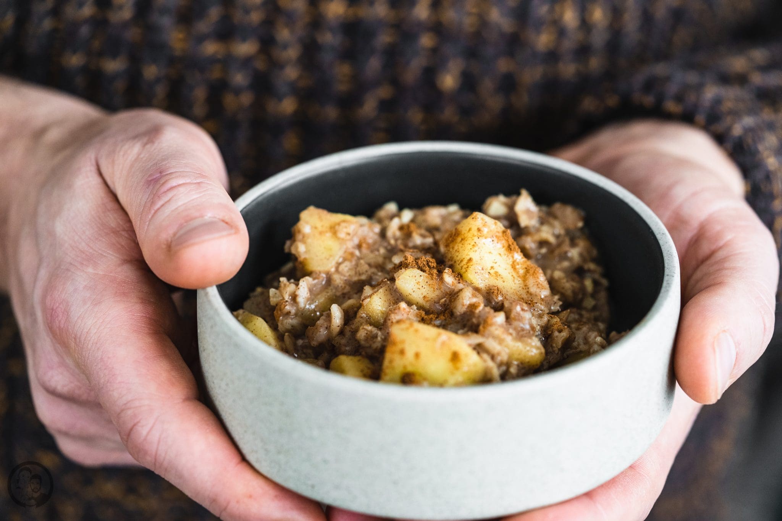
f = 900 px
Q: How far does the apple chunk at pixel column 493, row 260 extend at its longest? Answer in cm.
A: Approx. 3.6 centimetres
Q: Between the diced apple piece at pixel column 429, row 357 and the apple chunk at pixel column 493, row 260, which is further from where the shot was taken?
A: The apple chunk
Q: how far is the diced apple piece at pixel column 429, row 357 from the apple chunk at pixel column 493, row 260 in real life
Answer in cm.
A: Approx. 5.1 centimetres
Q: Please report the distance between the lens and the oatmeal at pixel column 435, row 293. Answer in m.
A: Approx. 0.261 metres
